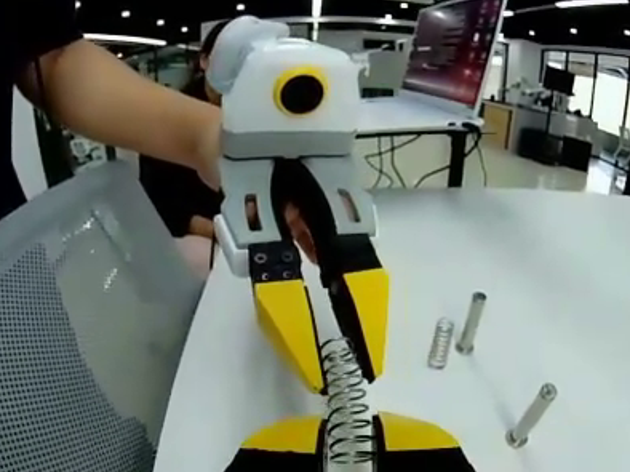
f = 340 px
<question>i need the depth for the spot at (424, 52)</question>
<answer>64.8 centimeters</answer>
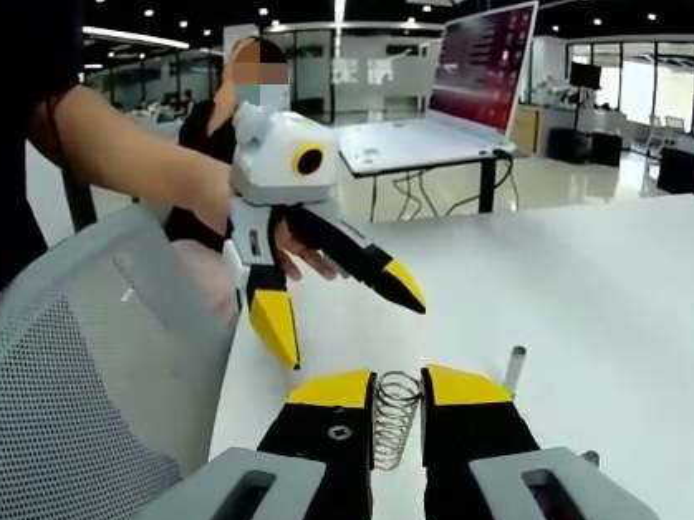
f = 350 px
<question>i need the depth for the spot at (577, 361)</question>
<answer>28.5 centimeters</answer>
